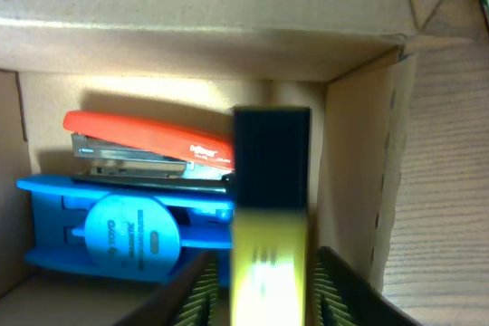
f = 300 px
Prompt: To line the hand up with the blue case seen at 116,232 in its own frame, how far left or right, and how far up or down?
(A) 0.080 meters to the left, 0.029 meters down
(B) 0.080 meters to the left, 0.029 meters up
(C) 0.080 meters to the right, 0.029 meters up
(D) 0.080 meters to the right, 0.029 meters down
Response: A

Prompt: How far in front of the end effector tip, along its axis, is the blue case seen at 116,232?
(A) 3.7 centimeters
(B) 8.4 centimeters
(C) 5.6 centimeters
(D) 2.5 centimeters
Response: C

